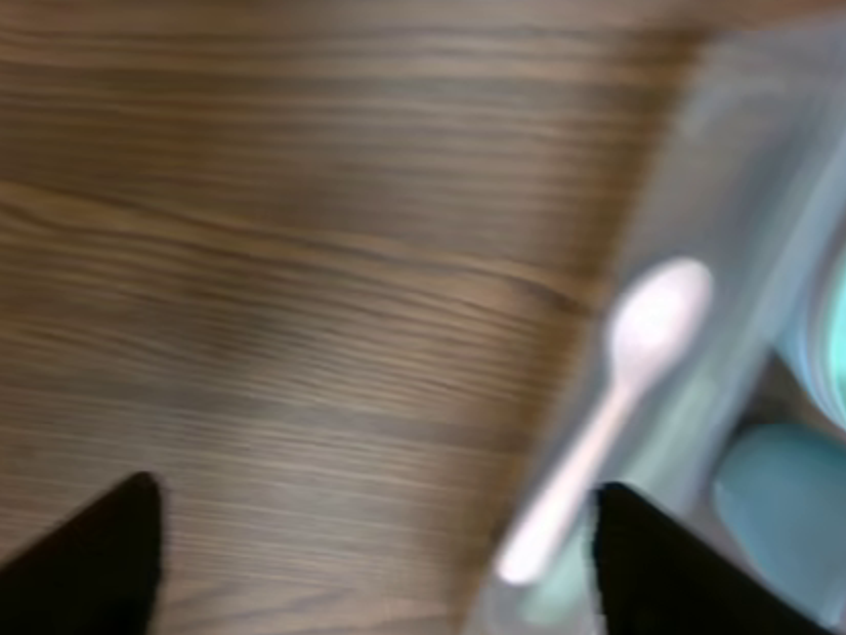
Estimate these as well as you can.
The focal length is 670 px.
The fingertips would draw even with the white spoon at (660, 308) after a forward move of 0.16 m.
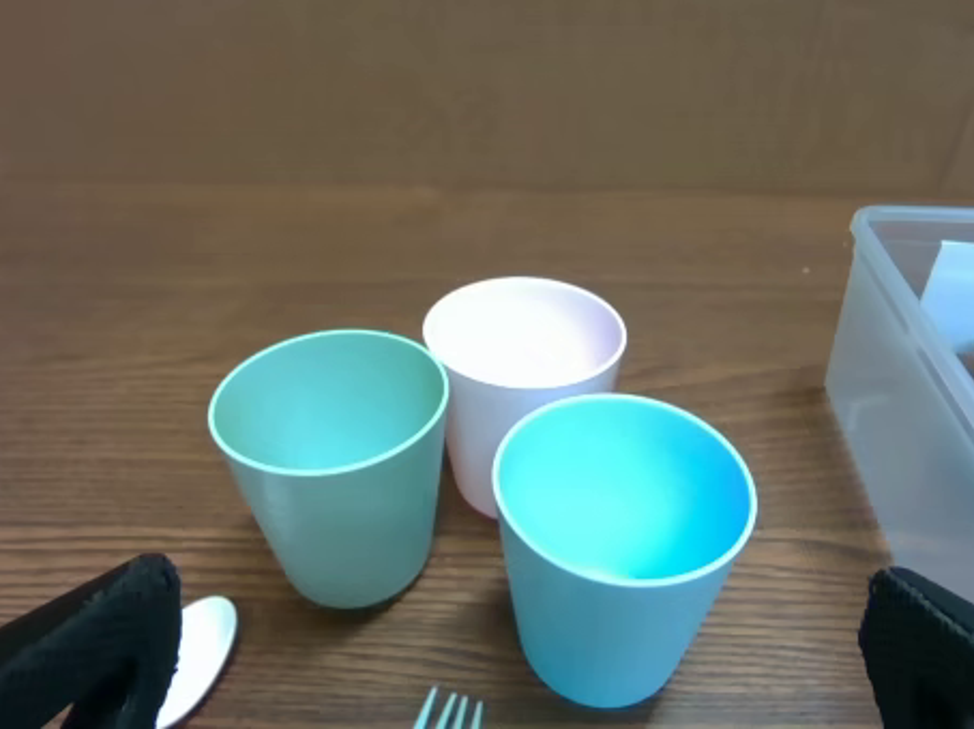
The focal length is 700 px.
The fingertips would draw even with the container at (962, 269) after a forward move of 0.24 m.
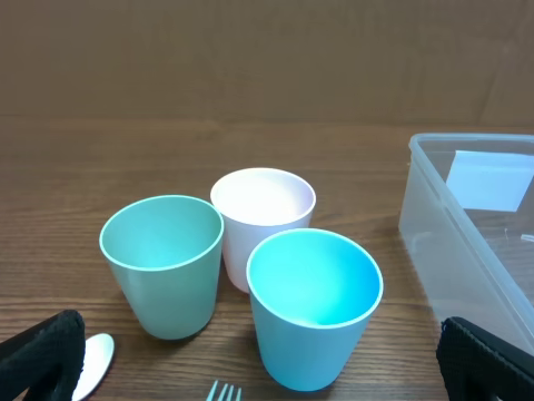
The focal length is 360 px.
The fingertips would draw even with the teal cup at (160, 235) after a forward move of 0.17 m.
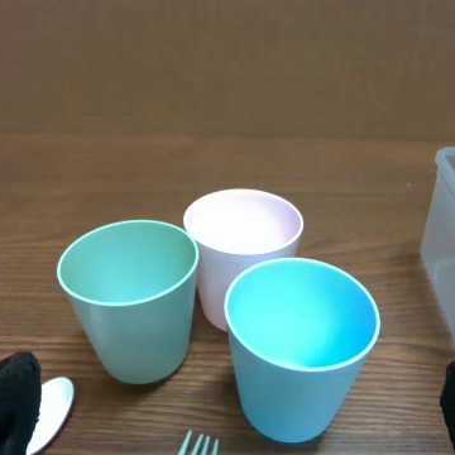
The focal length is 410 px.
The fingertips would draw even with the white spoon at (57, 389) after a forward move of 0.11 m.
